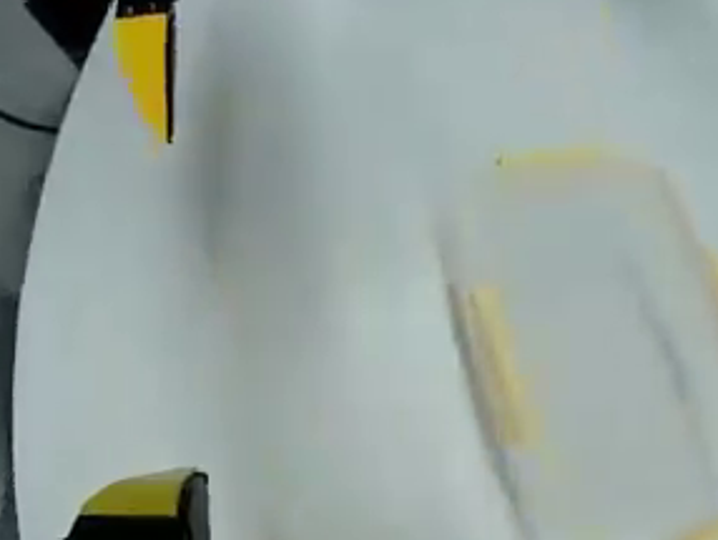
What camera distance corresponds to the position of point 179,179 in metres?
0.320

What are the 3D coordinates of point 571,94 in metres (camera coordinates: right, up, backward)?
(0.150, 0.130, -0.349)

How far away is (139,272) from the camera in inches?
11.39

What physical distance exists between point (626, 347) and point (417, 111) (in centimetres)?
20.0

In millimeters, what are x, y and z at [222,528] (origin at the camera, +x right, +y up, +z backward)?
(-70, -117, -222)

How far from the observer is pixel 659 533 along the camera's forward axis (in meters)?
0.204

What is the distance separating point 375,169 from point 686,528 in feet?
0.872

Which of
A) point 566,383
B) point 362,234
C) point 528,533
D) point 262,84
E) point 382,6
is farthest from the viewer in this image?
point 382,6

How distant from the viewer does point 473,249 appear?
287 mm

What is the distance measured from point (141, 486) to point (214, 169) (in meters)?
0.248

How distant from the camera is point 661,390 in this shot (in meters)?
0.240

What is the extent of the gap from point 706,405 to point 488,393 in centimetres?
12.2

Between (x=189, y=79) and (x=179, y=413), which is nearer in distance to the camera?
(x=179, y=413)

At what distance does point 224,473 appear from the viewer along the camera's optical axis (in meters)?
0.235

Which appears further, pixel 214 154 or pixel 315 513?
pixel 214 154

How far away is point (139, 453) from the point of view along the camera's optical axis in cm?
24.0

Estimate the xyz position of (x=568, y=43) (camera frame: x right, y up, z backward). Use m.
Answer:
(0.163, 0.187, -0.382)

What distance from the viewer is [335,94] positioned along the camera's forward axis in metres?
0.351

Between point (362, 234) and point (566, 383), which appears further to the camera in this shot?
point (362, 234)

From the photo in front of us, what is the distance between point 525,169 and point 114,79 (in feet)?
1.061

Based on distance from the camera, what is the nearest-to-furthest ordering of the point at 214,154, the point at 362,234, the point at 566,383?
the point at 566,383
the point at 362,234
the point at 214,154

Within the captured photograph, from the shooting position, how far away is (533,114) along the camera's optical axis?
33.9cm

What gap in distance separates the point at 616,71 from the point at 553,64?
0.054m
